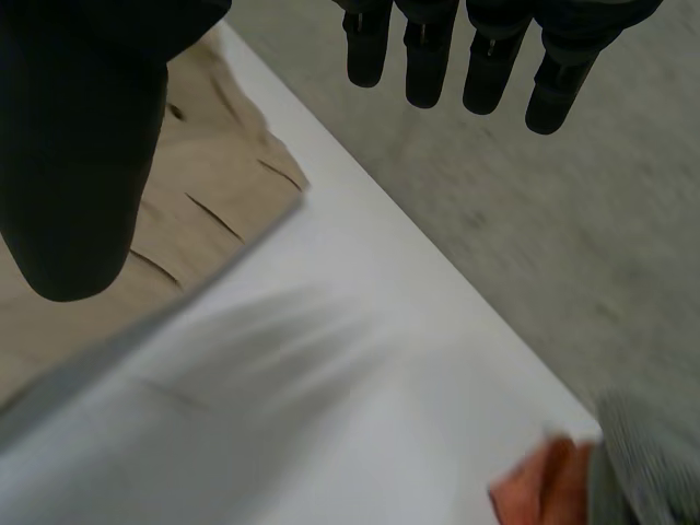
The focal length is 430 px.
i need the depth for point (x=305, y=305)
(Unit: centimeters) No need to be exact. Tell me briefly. The depth of point (x=305, y=305) is 33 cm.
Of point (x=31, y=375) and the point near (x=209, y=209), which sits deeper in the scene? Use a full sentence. Between point (x=31, y=375) and the point near (x=209, y=209), the more distant from the lens is the point near (x=209, y=209).
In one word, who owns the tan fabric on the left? Unknown
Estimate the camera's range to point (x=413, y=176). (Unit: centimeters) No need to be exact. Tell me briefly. Point (x=413, y=176) lies at roughly 67 cm from the camera.
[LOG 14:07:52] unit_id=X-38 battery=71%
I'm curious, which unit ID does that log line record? Unit ID X-38
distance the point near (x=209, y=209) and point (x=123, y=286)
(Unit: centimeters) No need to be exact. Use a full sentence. The segment joining the point near (x=209, y=209) and point (x=123, y=286) has a length of 10 cm.
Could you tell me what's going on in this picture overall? Black robotic fingers hang into view from the top, above a white surface with a tan, creased piece of fabric on the left. A blurry bit of orange and grey material sits at the lower right corner. Beyond the edge of the white surface is a grey floor.
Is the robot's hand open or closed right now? The hand is open, with its fingers extended.
